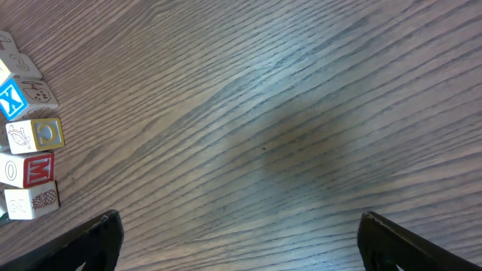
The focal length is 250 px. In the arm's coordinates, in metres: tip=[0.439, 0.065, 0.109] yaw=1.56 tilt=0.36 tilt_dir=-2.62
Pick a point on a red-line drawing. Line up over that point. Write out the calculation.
Red-line drawing: pixel (46, 199)
Spot straight below the gripper: (265, 160)
Offset right in the picture ≈ -0.220 m
Offset up in the picture ≈ -0.050 m
Picture right, in the arm's axes = (cos(yaw), sin(yaw)) = (cos(1.56), sin(1.56)) = (0.011, 1.000)
Picture up, in the arm's axes = (-sin(yaw), cos(yaw)) = (-1.000, 0.011)
Move = offset right × picture right + offset up × picture up = -0.220 × (0.011, 1.000) + (-0.050) × (-1.000, 0.011) = (0.048, -0.221) m
New position = tip + move = (0.439, 0.065) + (0.048, -0.221) = (0.487, -0.156) m
Length of the move = √(0.048² + (-0.221)²) = 0.226 m
Lined up before moving (within 0.02 m)? 0.226 ≥ 0.02, so no
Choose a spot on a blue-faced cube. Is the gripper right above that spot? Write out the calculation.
Blue-faced cube: pixel (27, 98)
Spot straight below the gripper: (265, 160)
Offset right in the picture ≈ -0.215 m
Offset up in the picture ≈ 0.051 m
Picture right, in the arm's axes = (cos(yaw), sin(yaw)) = (cos(1.56), sin(1.56)) = (0.011, 1.000)
Picture up, in the arm's axes = (-sin(yaw), cos(yaw)) = (-1.000, 0.011)
Move = offset right × picture right + offset up × picture up = -0.215 × (0.011, 1.000) + 0.051 × (-1.000, 0.011) = (-0.053, -0.214) m
New position = tip + move = (0.439, 0.065) + (-0.053, -0.214) = (0.386, -0.149) m
Length of the move = √((-0.053)² + (-0.214)²) = 0.220 m
Lined up (within 0.02 m)? 0.220 ≥ 0.02, so no
